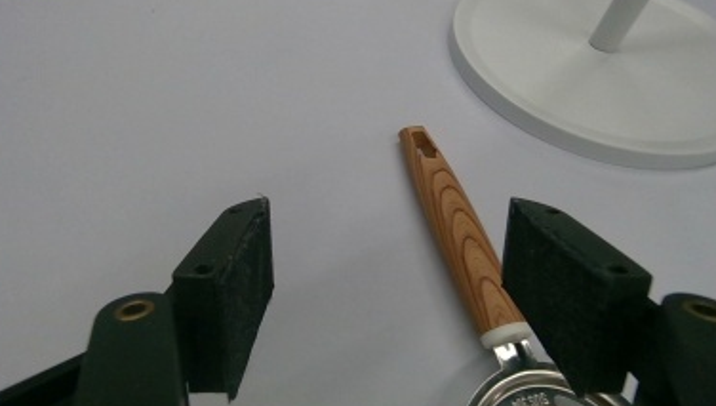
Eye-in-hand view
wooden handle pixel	column 456, row 233
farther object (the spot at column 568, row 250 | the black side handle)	Not in the image
